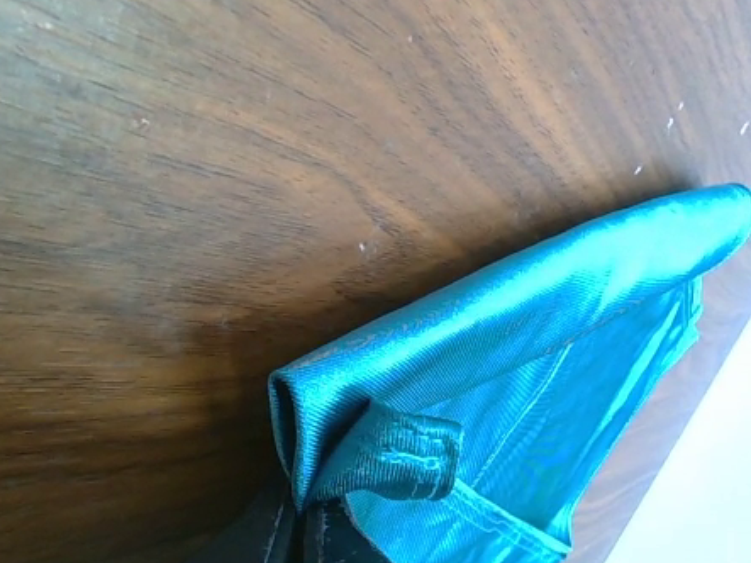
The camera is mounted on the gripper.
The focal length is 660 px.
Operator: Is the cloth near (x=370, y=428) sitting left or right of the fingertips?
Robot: right
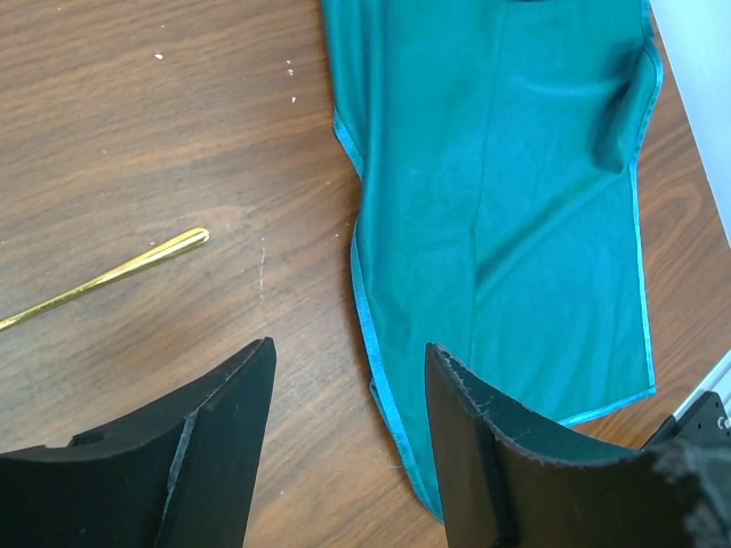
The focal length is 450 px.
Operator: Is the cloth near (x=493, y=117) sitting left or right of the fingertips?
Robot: right
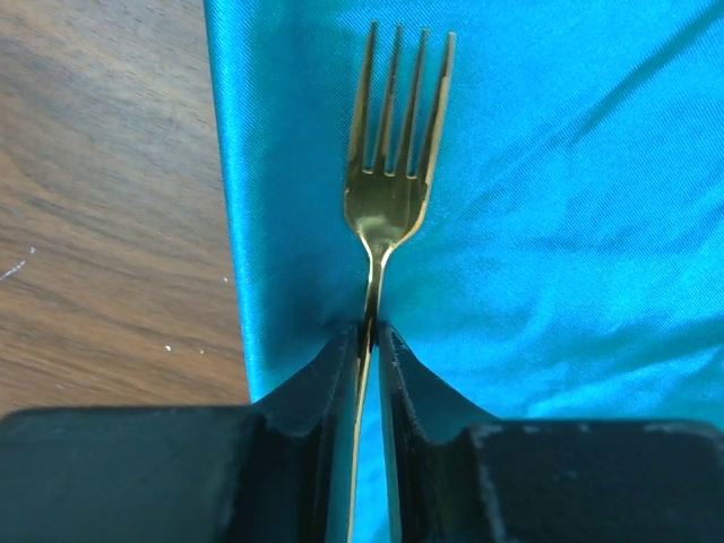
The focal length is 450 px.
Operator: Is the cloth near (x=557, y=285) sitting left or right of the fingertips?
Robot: right
